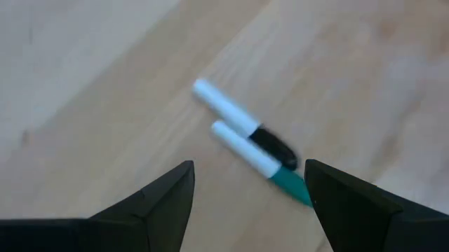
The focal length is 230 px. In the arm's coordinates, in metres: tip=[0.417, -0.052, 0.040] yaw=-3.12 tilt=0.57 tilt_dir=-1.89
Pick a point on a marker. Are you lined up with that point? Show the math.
Marker: pixel (248, 127)
Going straight down, the gripper lands at: (227, 168)
Error right in the image ≈ 0.015 m
Error up in the image ≈ 0.029 m
Image right, in the arm's axes = (cos(yaw), sin(yaw)) = (cos(-3.12), sin(-3.12)) = (-1.000, -0.022)
Image up, in the arm's axes = (-sin(yaw), cos(yaw)) = (0.022, -1.000)
Move = error right · image right + error up · image up = 0.015 · (-1.000, -0.022) + 0.029 · (0.022, -1.000) = (-0.014, -0.029) m
Target = tip + move = (0.417, -0.052) + (-0.014, -0.029) = (0.403, -0.081) m
Distance to move = √((-0.014)² + (-0.029)²) = 0.032 m
Lined up (within 0.02 m)? 0.032 ≥ 0.02, so no
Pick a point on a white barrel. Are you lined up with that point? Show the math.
White barrel: pixel (256, 157)
Going straight down, the gripper lands at: (227, 168)
Error right in the image ≈ 0.019 m
Error up in the image ≈ 0.008 m
Image right, in the arm's axes = (cos(yaw), sin(yaw)) = (cos(-3.12), sin(-3.12)) = (-1.000, -0.022)
Image up, in the arm's axes = (-sin(yaw), cos(yaw)) = (0.022, -1.000)
Move = error right · image right + error up · image up = 0.019 · (-1.000, -0.022) + 0.008 · (0.022, -1.000) = (-0.019, -0.008) m
Target = tip + move = (0.417, -0.052) + (-0.019, -0.008) = (0.398, -0.060) m
Distance to move = √((-0.019)² + (-0.008)²) = 0.021 m
Lined up (within 0.02 m)? 0.021 ≥ 0.02, so no
